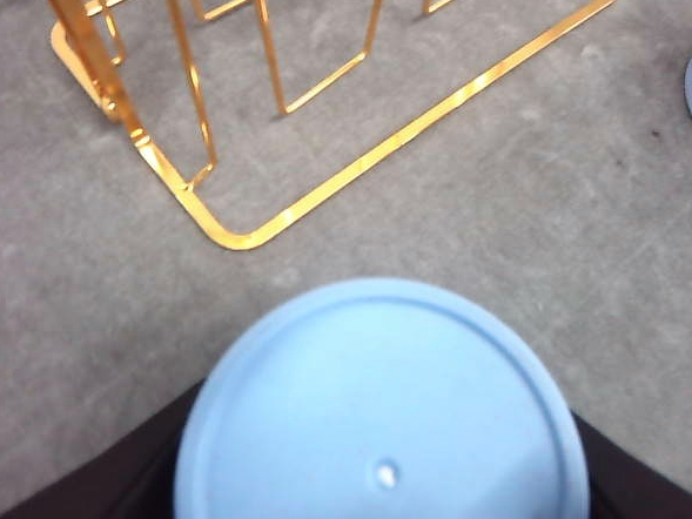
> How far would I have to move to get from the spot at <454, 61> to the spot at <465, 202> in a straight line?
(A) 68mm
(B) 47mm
(A) 68mm
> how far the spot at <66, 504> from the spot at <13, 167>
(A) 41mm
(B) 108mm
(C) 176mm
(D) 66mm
(C) 176mm
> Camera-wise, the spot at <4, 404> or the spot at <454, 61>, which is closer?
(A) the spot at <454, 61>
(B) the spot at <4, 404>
(B) the spot at <4, 404>
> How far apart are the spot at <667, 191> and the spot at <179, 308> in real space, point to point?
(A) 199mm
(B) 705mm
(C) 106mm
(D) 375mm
(A) 199mm
